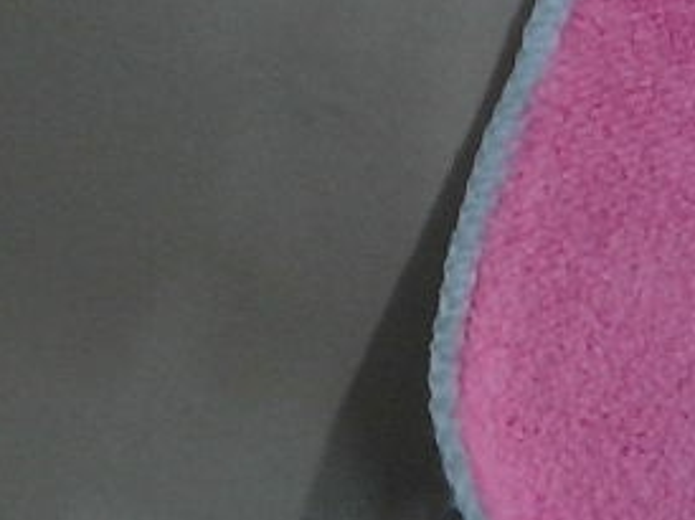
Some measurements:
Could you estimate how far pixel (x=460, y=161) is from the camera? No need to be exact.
7 inches

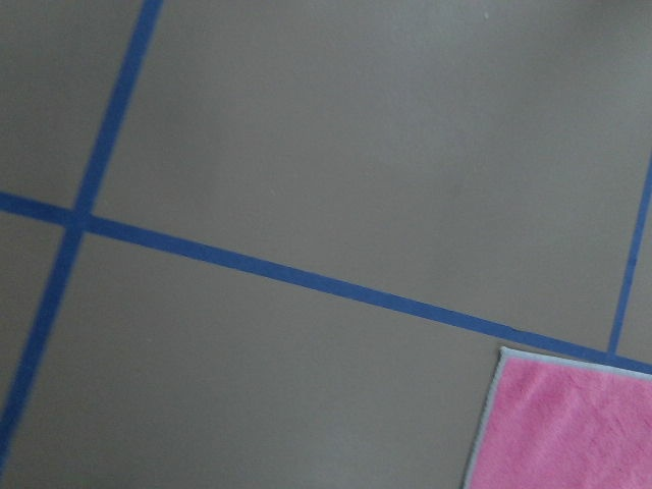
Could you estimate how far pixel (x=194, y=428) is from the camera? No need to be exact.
11 inches

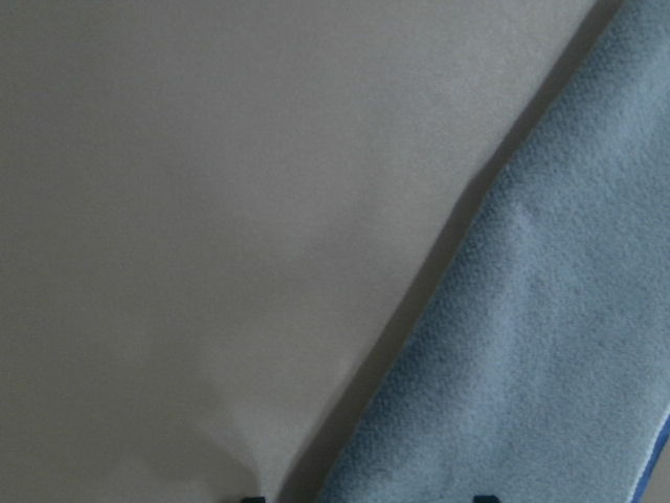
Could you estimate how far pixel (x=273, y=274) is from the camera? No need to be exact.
6 inches

